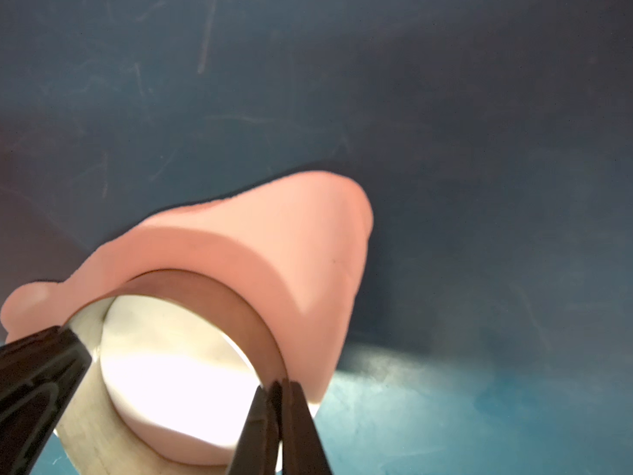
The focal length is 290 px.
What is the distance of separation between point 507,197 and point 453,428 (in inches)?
2.93

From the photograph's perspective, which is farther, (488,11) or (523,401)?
(523,401)

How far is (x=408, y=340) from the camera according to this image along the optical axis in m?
0.10

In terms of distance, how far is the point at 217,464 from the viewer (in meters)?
0.12

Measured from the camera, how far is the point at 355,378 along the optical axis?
0.11 metres

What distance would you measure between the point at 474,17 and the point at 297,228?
6.9cm

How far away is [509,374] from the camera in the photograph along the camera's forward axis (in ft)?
0.34

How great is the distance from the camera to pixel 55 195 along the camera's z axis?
0.10 m

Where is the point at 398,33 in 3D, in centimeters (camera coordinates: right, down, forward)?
(2.1, -5.2, 8.2)

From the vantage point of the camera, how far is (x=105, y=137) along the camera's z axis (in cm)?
9.1

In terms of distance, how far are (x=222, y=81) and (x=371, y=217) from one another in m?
0.06

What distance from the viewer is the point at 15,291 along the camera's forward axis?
0.349ft

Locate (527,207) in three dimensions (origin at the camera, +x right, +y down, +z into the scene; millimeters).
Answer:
(58, -8, 91)

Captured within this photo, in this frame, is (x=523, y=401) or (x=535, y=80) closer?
(x=535, y=80)

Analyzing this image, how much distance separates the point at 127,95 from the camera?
88mm

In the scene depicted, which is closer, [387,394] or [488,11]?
[488,11]

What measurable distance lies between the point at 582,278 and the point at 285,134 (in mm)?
94

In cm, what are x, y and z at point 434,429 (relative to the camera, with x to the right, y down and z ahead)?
(4.0, 6.3, 10.9)

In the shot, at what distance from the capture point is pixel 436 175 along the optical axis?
90 millimetres

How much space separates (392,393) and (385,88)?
0.09 m

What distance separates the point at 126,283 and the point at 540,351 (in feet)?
0.45
